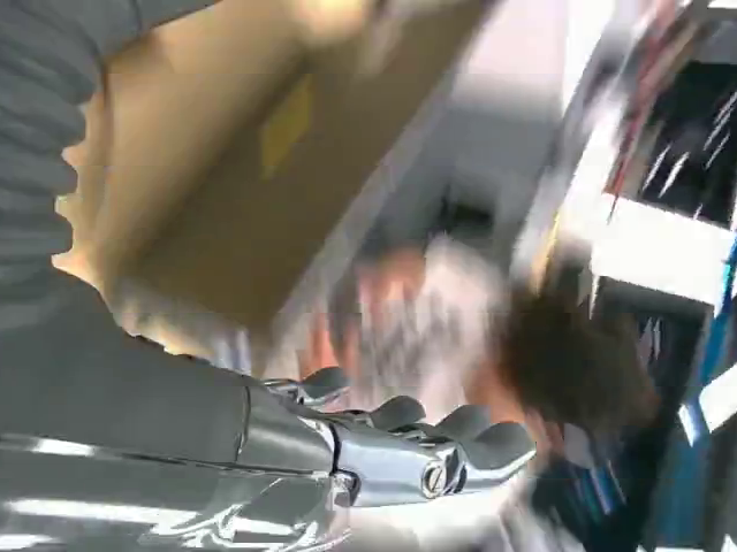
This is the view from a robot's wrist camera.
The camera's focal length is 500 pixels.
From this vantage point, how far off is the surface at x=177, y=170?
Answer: Around 47.9cm.
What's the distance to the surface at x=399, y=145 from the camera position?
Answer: Around 30.8cm.
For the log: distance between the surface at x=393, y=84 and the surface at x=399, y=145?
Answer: Around 8.1cm.
